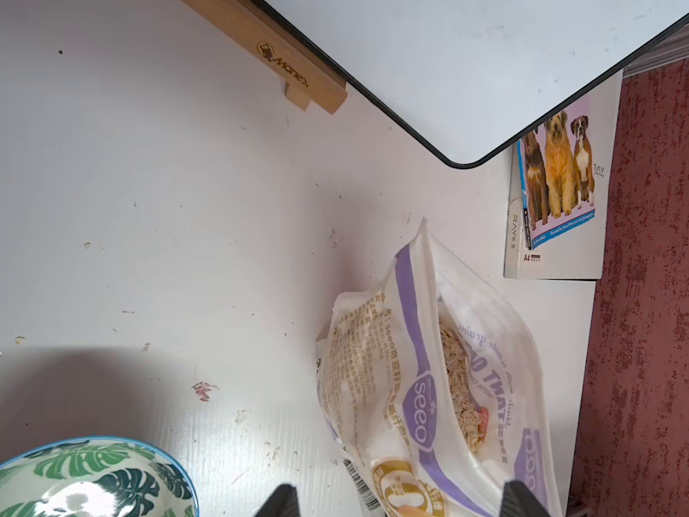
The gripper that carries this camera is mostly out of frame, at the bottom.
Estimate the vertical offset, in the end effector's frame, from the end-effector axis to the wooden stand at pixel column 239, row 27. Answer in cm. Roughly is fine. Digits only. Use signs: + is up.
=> 12
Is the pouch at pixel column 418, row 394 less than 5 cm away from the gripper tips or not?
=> No.
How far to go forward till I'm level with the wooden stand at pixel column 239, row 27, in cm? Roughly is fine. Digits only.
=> 21
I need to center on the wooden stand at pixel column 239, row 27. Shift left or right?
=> left
